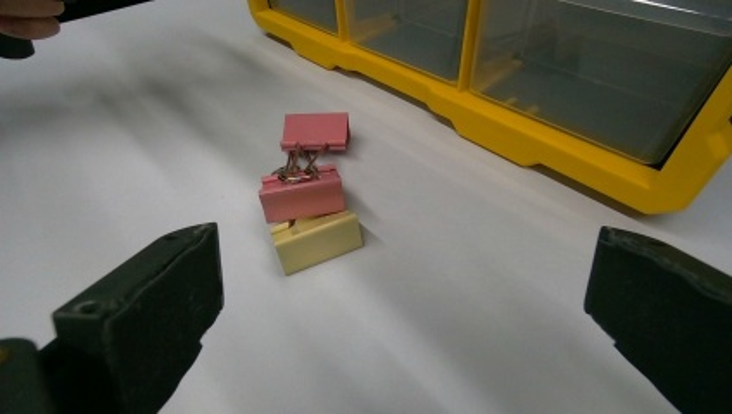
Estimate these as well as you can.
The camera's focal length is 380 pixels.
Input: between the spot at pixel (246,268) and the spot at pixel (151,131) which is further from camera
Output: the spot at pixel (151,131)
Input: Say the depth of the yellow clip near (315,242). (in mm)
Output: 180 mm
Input: From this vantage point, how far off is the yellow drawer organizer near (520,88), in mm?
Output: 215 mm
Input: Check whether the spot at pixel (423,382) lies at a greater depth than the spot at pixel (368,154). Yes or no?
Output: no
Input: How far off is the yellow clip near (315,242) from the spot at pixel (151,131), in mm?
Output: 187 mm
Input: Tell me the distance from the viewpoint to the spot at pixel (342,287). (in mm)
Output: 177 mm
